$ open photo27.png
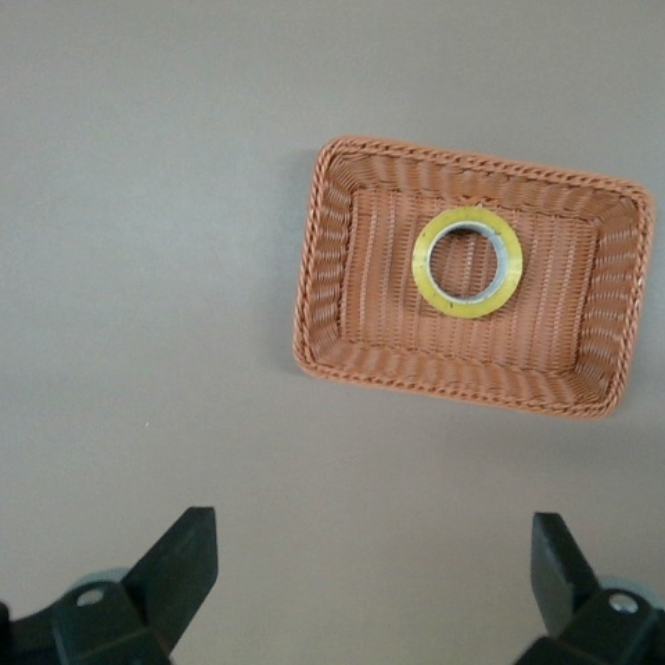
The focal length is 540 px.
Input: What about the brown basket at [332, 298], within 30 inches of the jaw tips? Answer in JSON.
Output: {"value": true}
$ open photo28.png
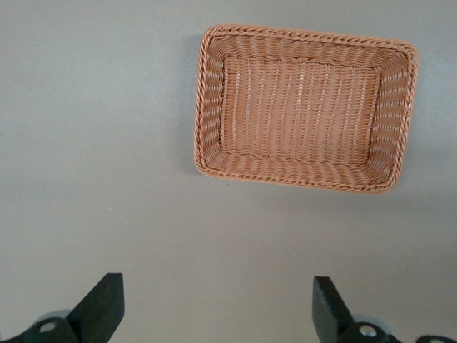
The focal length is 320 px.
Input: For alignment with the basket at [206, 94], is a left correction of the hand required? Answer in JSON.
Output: {"value": true}
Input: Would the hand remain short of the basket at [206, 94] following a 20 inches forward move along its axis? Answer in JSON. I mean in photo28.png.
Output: {"value": false}
